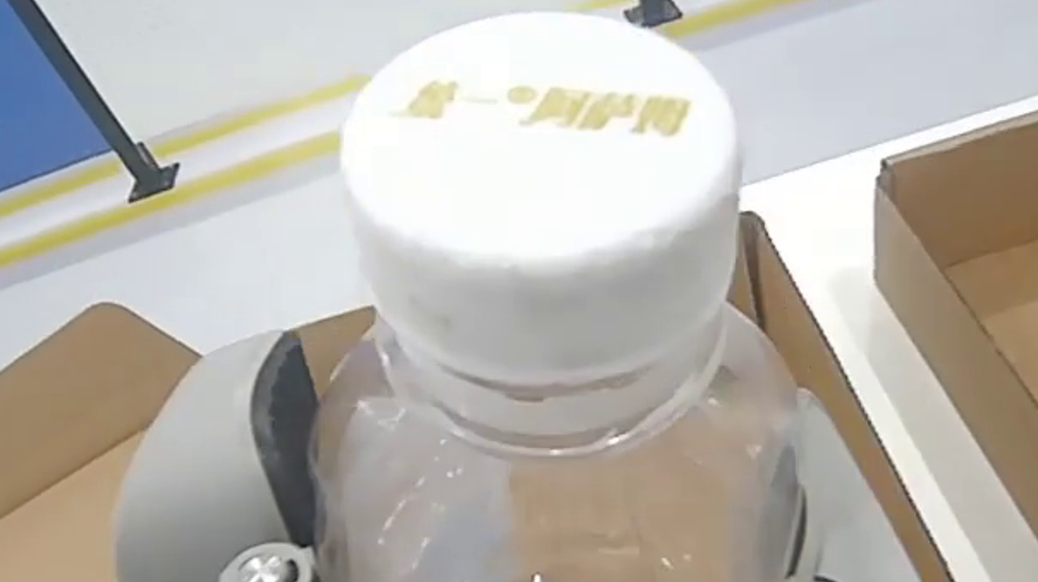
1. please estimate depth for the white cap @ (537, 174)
7.6 cm
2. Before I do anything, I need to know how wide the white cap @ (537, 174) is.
3.6 cm
